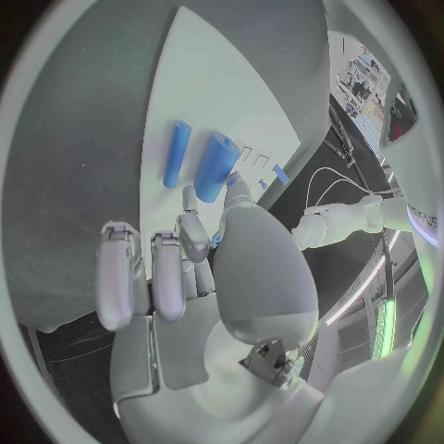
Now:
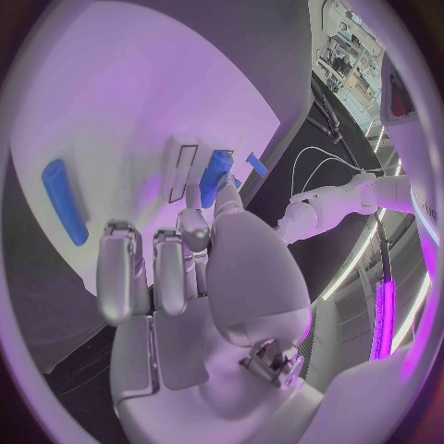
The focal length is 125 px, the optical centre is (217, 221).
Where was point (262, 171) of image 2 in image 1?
[284, 179]
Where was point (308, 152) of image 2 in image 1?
[323, 172]
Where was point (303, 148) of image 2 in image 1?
[319, 168]
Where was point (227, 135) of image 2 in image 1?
[264, 146]
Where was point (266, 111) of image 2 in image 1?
[291, 132]
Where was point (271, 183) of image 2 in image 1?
[287, 197]
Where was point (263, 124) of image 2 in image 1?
[287, 142]
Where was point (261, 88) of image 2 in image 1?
[290, 116]
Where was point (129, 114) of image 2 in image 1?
[224, 116]
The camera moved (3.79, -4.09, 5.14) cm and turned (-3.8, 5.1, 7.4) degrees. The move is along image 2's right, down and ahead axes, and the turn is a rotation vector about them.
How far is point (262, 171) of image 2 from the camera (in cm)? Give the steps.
Match in image 1: (284, 179)
Lens distortion: too large to triangulate
Depth by eye ≈ 21.0 cm
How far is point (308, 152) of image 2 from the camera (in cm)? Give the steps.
Match in image 1: (323, 172)
Lens distortion: too large to triangulate
Depth by eye ≈ 52.4 cm
